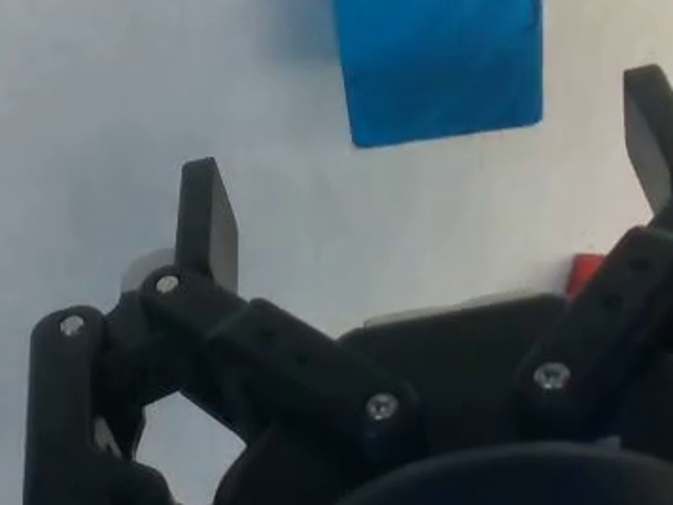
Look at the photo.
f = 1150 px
> Who's closer to the camera, the spot at <392, 17> or the spot at <598, 44>?
the spot at <392, 17>
> Report the depth value at the spot at <63, 303>. I need it in m.
0.388 m
> What's the camera depth reading for the spot at <8, 231>, in m?
0.369 m
